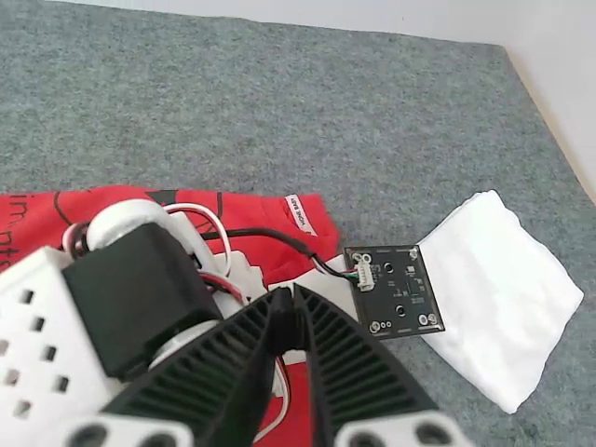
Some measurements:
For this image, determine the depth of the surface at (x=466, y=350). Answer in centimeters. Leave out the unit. 33.2
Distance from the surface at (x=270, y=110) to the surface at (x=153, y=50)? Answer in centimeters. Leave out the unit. 13.5
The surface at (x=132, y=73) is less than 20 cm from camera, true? No.
